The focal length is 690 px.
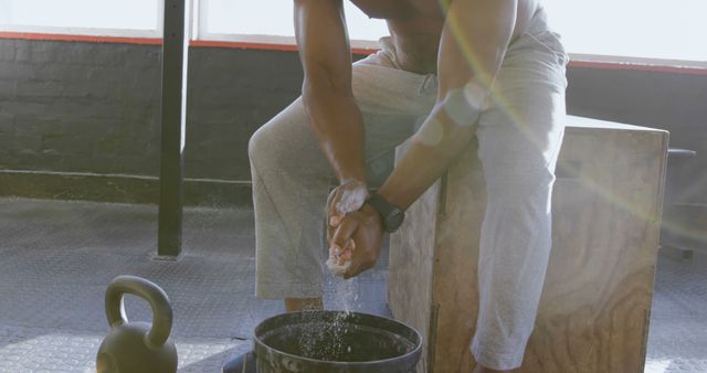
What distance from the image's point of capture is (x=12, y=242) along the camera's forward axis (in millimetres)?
2824

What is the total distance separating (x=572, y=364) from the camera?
150cm

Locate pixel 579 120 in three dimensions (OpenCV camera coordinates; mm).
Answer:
(576, -168, 1762)

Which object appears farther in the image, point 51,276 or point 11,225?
point 11,225

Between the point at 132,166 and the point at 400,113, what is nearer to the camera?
the point at 400,113

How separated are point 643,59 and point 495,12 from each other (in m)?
3.04

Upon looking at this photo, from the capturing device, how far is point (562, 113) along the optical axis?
1.30 metres

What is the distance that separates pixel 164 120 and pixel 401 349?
183cm

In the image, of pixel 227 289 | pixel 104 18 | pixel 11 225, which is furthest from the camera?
pixel 104 18

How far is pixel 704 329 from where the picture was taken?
2.18m

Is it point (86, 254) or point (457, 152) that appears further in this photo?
point (86, 254)

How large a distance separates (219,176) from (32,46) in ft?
3.99

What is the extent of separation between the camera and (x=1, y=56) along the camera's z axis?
3.75m

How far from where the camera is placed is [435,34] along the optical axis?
59.2 inches

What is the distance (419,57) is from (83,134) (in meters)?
2.81

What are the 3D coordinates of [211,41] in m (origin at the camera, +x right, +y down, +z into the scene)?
(-0.77, -0.79, 3.76)

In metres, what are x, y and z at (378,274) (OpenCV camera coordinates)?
(0.10, 0.34, 2.70)

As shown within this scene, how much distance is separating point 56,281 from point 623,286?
1.78 metres

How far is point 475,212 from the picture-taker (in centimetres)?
145

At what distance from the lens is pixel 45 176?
3.86m

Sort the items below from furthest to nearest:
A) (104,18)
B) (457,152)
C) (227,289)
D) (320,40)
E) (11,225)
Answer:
(104,18) → (11,225) → (227,289) → (320,40) → (457,152)

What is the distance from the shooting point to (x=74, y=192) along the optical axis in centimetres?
387

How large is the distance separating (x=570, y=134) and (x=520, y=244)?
15.7 inches
